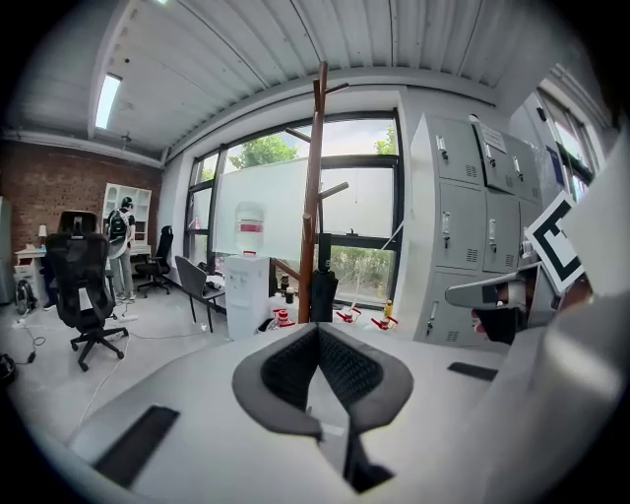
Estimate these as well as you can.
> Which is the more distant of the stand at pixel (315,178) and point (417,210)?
Point (417,210)
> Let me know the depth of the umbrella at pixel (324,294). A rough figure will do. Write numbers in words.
Thirty-six centimetres
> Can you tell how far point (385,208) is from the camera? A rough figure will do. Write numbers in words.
One hundred thirty-three centimetres
